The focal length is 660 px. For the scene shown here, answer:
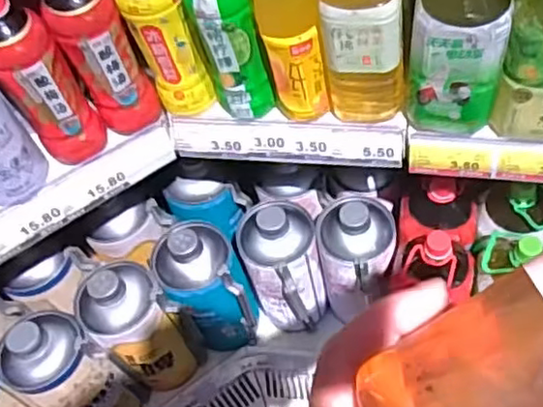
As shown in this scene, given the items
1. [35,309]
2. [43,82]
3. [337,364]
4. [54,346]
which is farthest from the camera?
[35,309]

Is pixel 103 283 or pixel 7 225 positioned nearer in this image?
pixel 7 225

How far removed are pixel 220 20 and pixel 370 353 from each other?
46.3 centimetres

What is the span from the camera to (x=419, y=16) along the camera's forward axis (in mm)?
591

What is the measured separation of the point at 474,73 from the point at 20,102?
0.433 meters

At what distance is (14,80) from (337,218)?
16.10 inches

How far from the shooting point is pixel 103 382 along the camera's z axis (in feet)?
2.939

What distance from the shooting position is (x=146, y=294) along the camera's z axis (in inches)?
34.16

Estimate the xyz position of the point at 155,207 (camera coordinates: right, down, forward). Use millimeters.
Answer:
(-158, 7, 944)

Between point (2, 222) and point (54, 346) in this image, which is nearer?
point (2, 222)

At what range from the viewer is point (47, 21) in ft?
2.084

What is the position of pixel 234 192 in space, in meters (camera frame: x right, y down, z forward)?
(-0.050, -0.014, 0.945)

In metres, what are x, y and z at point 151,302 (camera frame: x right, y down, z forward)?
(-0.151, 0.127, 0.864)

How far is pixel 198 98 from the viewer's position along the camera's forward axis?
2.463 ft

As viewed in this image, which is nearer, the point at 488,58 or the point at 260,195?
the point at 488,58

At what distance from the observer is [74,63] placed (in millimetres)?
682

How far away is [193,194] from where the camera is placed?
3.114 feet

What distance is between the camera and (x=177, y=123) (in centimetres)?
76.3

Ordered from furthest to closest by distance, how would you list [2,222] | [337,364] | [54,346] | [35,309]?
[35,309], [54,346], [2,222], [337,364]

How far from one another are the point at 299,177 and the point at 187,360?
1.040 feet

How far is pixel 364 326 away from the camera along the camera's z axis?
0.241 meters

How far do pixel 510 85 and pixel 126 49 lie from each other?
382mm

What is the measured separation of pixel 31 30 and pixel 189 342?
501 millimetres
